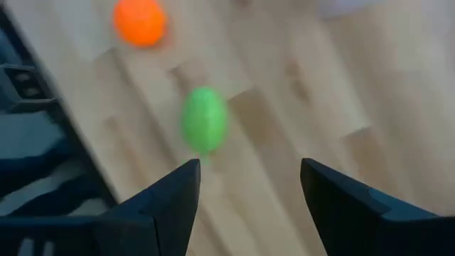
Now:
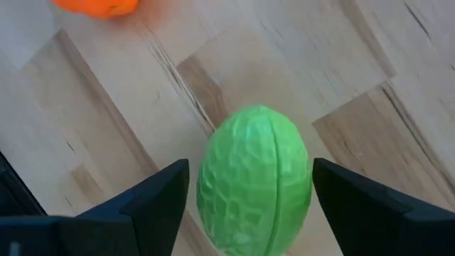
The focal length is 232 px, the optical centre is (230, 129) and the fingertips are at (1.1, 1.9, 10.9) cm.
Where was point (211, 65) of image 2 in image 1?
[188, 70]
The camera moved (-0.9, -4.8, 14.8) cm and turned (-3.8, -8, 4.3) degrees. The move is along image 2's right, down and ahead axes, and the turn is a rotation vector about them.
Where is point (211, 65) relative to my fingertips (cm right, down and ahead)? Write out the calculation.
Same point in image 1: (188, 70)
Lens distortion: small
Without the rotation = (188, 70) rotated by (3.8, 8, -4.3) degrees = (215, 57)
Disparity in y = 57 - 65 = -8 px, too small to triangulate
Estimated depth ~ 11.7 cm
Right of the camera = (x - centre x) * depth / focal length = (211 - 230) * 11.7 / 232 = -1.0 cm
Down from the camera = (y - centre y) * depth / focal length = (65 - 129) * 11.7 / 232 = -3.2 cm
Offset = (right, down, depth) - fingertips = (-1.0, -3.2, 11.7) - (1.1, 1.9, 10.9) = (-2.1, -5.1, 0.8) cm
Between the fingers? no
